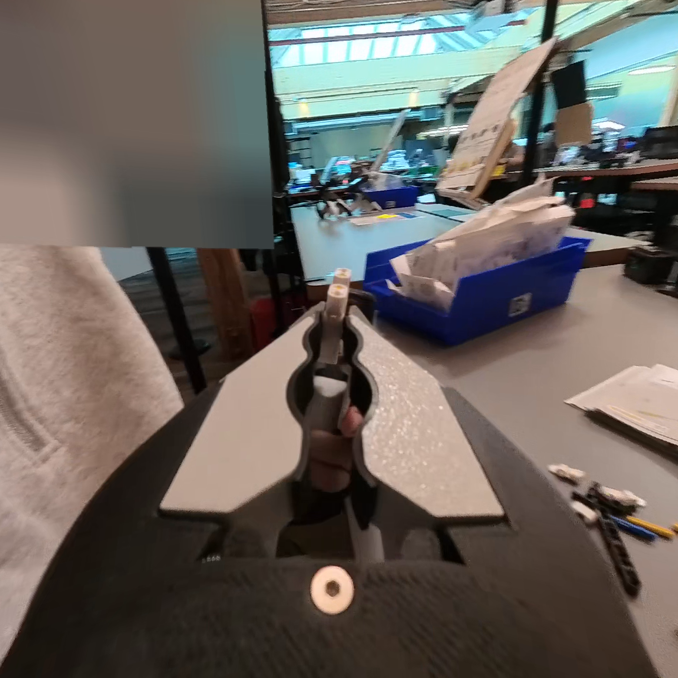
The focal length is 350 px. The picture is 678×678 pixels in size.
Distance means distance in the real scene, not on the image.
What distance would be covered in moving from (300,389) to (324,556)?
20.1 cm

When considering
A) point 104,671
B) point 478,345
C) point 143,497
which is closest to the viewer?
point 104,671

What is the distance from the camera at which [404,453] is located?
74mm

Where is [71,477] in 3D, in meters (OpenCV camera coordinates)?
(-0.145, 0.075, 0.187)

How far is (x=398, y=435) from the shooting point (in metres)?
0.079

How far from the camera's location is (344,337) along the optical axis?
5.08 inches

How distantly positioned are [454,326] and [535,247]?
0.638ft

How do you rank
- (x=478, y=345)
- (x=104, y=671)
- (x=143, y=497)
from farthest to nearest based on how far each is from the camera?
(x=478, y=345) → (x=143, y=497) → (x=104, y=671)

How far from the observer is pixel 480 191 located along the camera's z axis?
108.4cm

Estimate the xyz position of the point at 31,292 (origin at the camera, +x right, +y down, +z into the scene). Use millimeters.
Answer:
(-185, -28, 210)

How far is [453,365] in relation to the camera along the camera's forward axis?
0.447 meters

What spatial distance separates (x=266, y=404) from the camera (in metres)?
0.087

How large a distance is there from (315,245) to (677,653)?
3.459ft

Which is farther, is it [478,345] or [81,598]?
[478,345]

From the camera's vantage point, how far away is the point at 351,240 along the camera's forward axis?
113.6 centimetres

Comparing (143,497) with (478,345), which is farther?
(478,345)

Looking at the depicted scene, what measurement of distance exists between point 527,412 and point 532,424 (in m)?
0.019

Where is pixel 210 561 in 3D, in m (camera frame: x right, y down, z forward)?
(-0.021, 0.037, 0.056)

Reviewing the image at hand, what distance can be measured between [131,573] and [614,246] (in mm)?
996

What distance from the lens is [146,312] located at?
3.076 metres

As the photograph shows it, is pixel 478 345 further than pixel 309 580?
Yes

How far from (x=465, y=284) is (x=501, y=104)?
1.065m

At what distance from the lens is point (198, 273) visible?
4.075 meters
